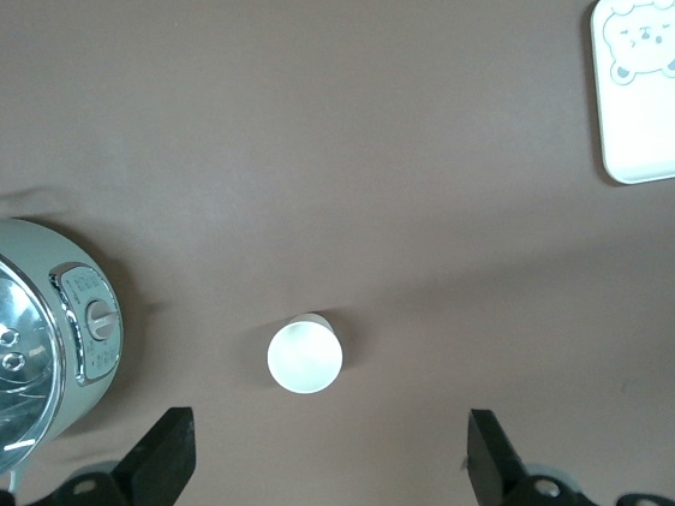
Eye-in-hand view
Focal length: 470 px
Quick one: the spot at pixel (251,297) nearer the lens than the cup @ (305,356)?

no

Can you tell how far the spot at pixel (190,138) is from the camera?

540 millimetres

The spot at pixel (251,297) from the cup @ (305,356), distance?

116 millimetres

